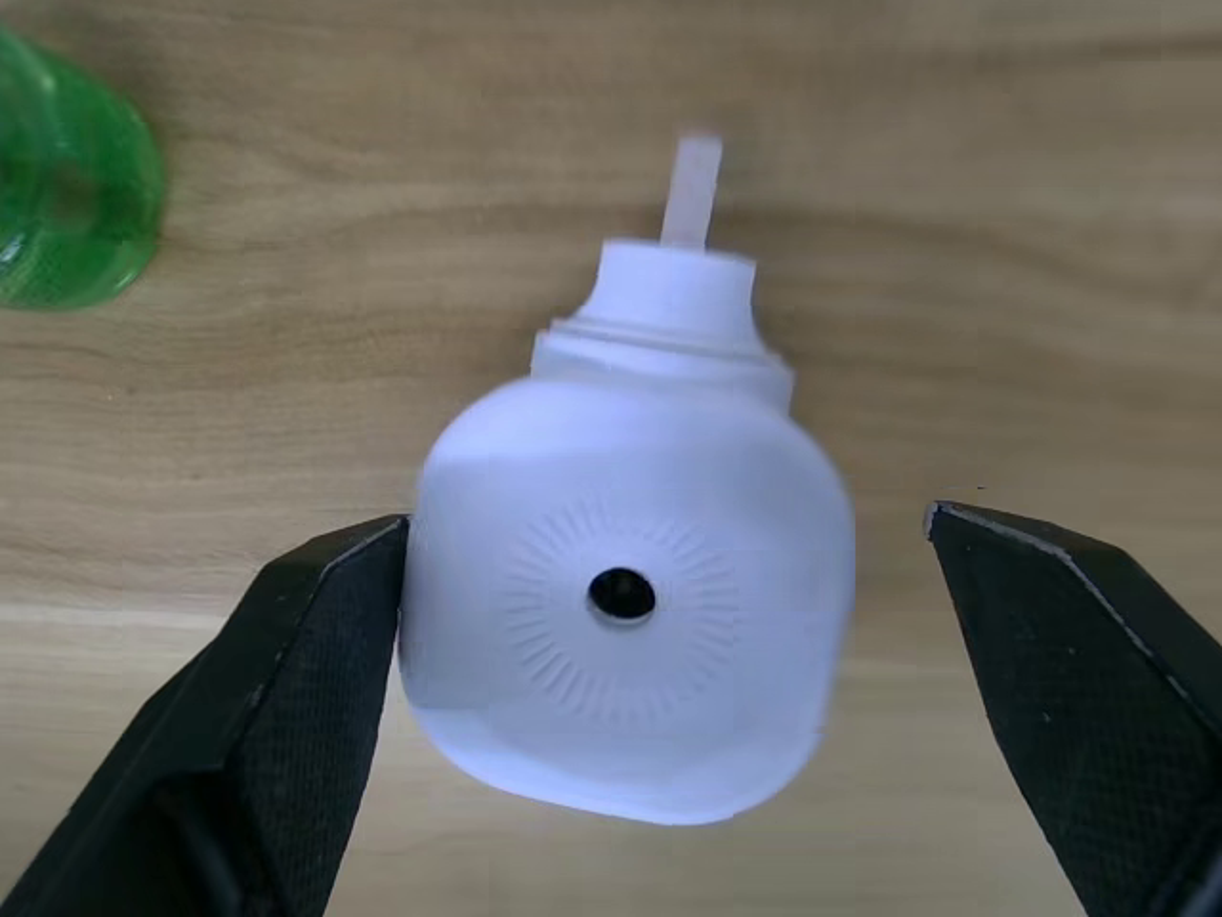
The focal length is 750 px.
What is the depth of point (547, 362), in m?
0.10
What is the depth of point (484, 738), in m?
0.09
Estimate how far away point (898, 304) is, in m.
0.12
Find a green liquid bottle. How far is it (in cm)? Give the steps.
Location: (83, 180)
Opposite edges: (82, 71), (82, 306)
Apparent size = 306 - 71 = 235 px
Physical size ≈ 3.6 cm
Distance from the camera = focal length * physical size / apparent size = 750 * 3.6 / 235 = 11.5 cm
